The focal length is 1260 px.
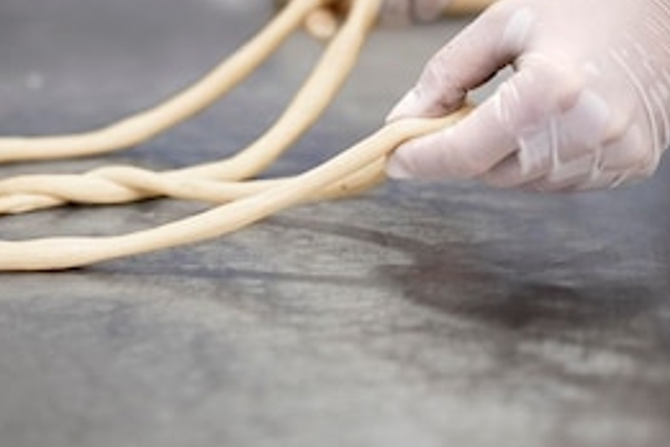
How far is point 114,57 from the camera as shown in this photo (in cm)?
108

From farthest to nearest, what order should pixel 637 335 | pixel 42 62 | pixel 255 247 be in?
1. pixel 42 62
2. pixel 255 247
3. pixel 637 335

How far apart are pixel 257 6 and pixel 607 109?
2.64 ft

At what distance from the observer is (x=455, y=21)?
4.20 ft

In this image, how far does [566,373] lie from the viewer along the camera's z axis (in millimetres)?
506

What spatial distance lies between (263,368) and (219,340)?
1.3 inches

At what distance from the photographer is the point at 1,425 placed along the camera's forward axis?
1.53 ft

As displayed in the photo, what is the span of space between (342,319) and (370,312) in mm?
15

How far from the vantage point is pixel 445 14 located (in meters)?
1.28

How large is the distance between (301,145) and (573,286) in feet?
0.93

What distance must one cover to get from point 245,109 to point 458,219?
29 centimetres

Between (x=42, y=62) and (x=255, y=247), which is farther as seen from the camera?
(x=42, y=62)

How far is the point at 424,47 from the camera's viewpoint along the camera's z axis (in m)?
1.18

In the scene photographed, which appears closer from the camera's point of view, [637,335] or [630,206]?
[637,335]

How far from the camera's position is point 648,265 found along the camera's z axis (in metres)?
0.62

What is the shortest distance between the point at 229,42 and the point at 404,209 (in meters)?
0.49

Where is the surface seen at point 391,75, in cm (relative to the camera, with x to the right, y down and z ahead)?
(5, -12, 105)

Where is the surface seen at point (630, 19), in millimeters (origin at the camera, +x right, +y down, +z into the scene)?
(141, -97, 593)

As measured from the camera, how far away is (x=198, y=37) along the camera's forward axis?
117cm

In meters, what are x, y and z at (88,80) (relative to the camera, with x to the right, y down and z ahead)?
(-0.20, -0.11, 1.00)

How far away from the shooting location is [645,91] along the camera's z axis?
0.59m

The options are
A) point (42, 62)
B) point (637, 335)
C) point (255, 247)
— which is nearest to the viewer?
point (637, 335)

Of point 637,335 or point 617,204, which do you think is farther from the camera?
point 617,204
